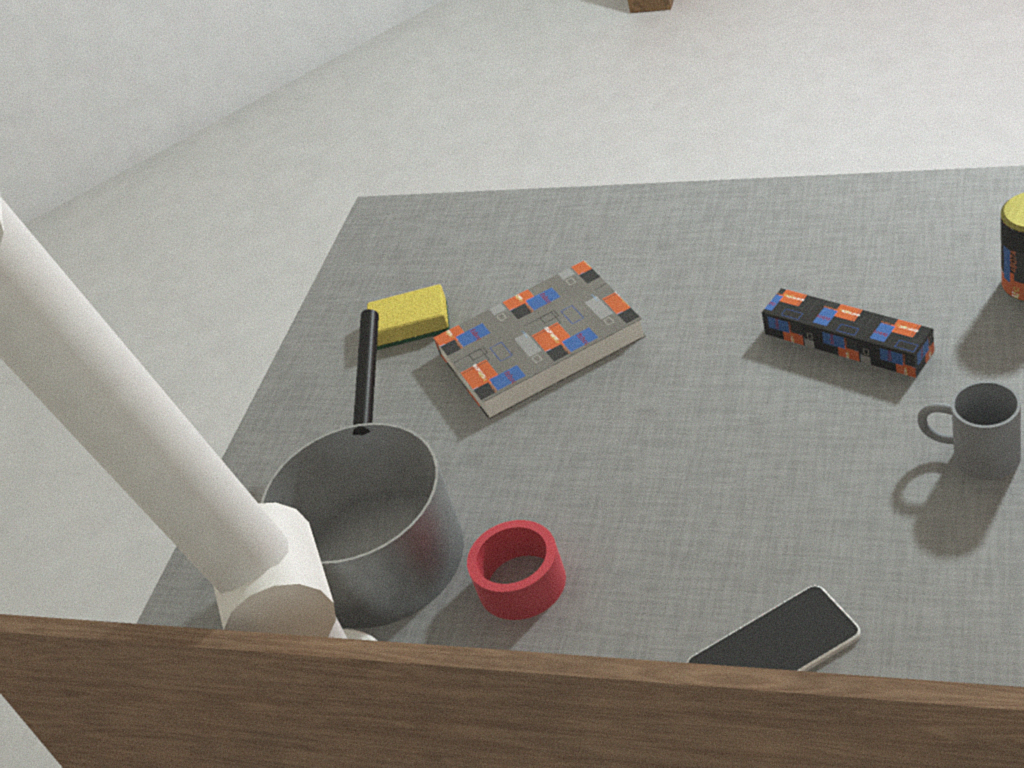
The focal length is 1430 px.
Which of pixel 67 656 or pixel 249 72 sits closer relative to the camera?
pixel 67 656

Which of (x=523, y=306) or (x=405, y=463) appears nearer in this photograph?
(x=405, y=463)

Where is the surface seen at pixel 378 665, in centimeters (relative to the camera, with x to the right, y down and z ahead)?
(-11.3, 23.7, 120.4)

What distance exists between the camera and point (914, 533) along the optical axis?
4.755ft

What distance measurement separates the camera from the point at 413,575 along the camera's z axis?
150.2 centimetres

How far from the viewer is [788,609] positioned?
4.625 ft

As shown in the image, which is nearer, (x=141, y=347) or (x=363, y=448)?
(x=363, y=448)

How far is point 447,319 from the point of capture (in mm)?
1867

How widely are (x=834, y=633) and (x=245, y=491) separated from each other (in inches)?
22.70

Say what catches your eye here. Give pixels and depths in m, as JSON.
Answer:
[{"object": "mug", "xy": [981, 442], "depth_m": 1.440}, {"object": "sponge", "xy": [411, 316], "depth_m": 1.856}]

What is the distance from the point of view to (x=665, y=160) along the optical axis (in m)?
3.43

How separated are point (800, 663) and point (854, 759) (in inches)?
9.42

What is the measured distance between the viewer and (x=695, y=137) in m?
3.47

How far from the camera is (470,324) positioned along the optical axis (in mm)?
1816

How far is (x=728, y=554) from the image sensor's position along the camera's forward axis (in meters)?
1.49

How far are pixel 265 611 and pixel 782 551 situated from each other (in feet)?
1.76

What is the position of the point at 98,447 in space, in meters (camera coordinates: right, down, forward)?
(-0.333, 0.051, 1.149)

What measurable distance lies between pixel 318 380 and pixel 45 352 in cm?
78.8
